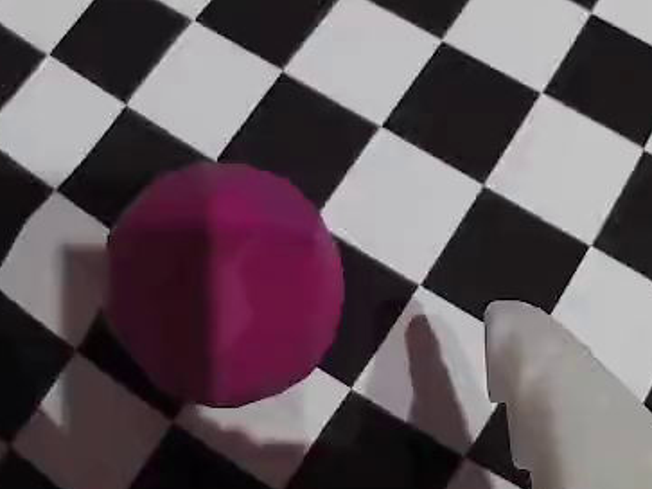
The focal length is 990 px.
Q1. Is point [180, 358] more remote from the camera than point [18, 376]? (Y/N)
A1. N

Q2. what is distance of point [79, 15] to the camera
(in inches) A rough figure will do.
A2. Its depth is about 7 inches.

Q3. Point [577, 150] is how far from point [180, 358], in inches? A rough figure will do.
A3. Approximately 3 inches.

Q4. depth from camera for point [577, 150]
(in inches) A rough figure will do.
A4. Close to 6 inches.

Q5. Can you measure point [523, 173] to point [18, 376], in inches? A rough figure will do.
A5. I get 4 inches.

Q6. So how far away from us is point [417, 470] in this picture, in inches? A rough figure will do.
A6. 6 inches, roughly.

